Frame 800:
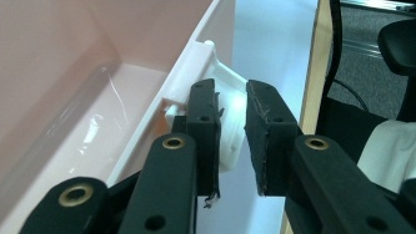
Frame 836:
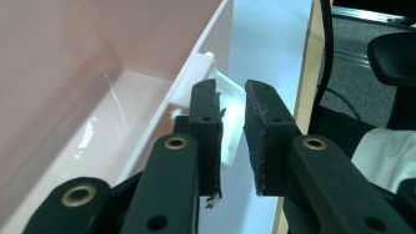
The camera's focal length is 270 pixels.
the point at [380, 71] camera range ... 35 cm
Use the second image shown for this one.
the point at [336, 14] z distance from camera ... 133 cm
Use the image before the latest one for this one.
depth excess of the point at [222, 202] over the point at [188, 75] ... 11 cm
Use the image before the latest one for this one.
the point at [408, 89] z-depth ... 40 cm
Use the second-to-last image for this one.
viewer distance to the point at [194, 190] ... 6 cm
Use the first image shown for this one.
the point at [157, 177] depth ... 6 cm
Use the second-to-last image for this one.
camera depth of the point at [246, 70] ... 28 cm
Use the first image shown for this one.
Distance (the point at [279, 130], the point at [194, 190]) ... 3 cm
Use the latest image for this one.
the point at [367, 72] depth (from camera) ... 115 cm
